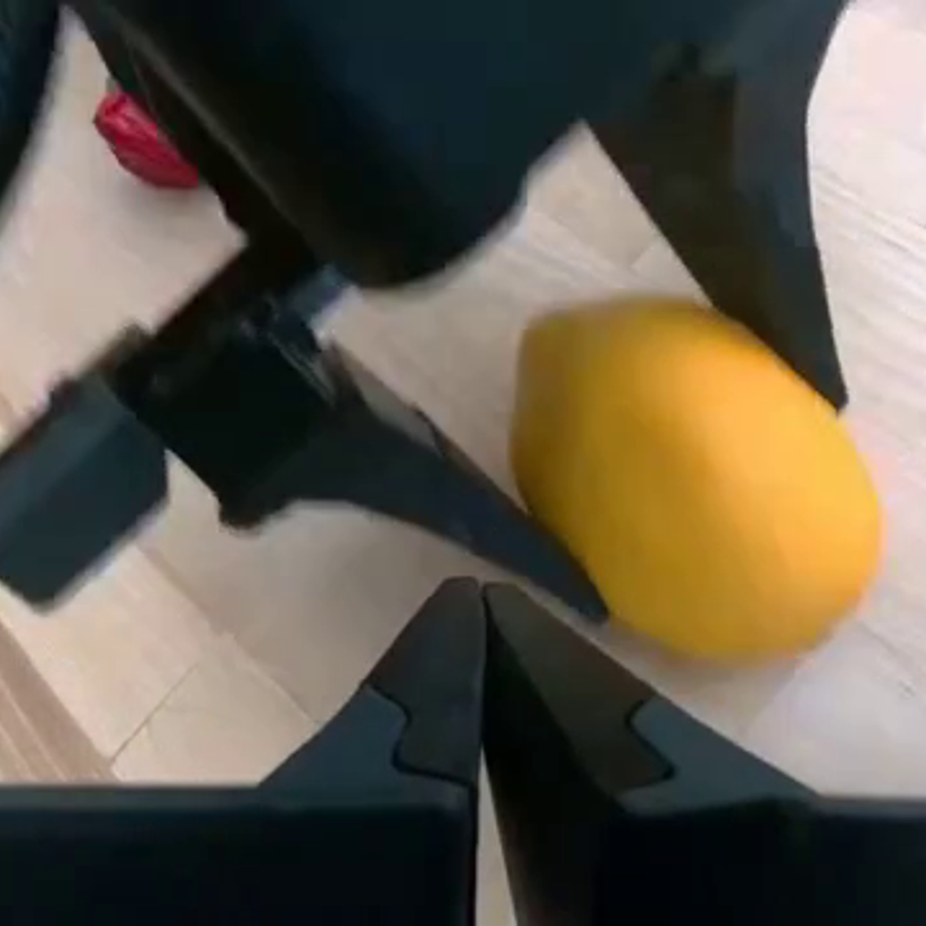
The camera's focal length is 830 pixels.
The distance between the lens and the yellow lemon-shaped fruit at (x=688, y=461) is 0.138m.
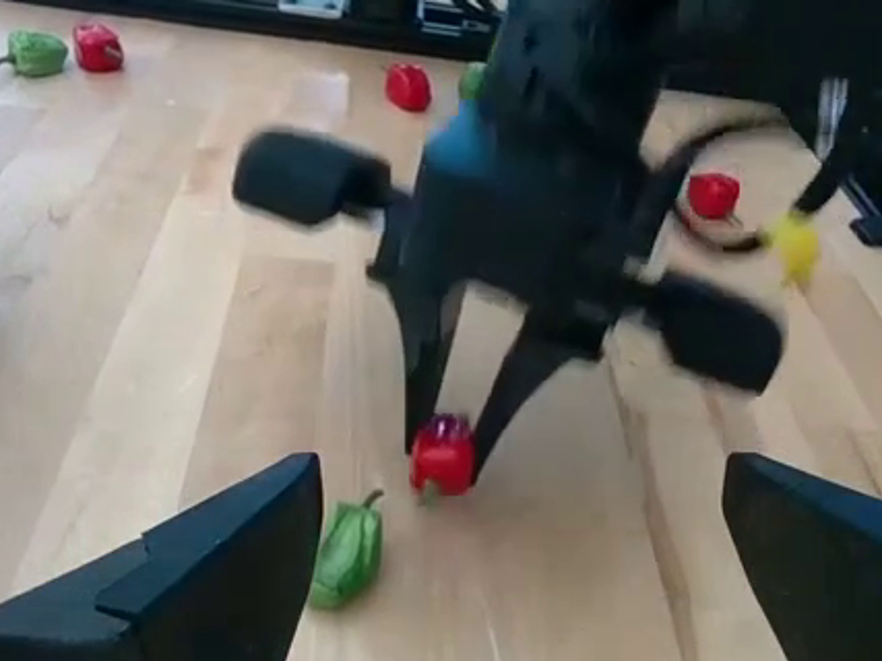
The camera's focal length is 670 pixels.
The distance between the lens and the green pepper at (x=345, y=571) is 0.226m.
